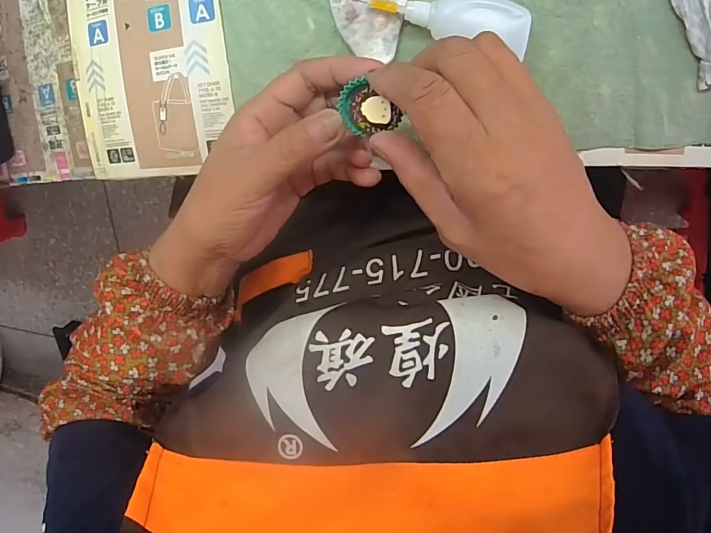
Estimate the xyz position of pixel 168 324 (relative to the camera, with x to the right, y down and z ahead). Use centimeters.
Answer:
(-12.8, 4.3, 30.4)

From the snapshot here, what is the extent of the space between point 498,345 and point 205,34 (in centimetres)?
27.9

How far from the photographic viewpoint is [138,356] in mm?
311

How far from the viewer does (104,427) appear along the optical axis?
29.9cm

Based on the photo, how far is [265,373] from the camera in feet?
0.866

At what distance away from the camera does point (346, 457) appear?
0.784 feet

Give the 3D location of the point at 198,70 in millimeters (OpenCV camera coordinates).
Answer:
(-112, -141, 302)

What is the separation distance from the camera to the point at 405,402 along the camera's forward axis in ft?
0.811

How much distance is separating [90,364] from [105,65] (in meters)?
0.242

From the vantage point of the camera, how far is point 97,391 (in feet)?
1.056

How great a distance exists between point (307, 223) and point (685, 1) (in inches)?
14.22

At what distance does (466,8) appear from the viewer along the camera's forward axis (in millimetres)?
245

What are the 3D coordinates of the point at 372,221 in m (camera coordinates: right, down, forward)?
(0.013, -0.035, 0.362)

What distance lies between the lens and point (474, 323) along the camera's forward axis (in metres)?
0.244

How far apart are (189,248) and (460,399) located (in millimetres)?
177

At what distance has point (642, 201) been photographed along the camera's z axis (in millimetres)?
1070
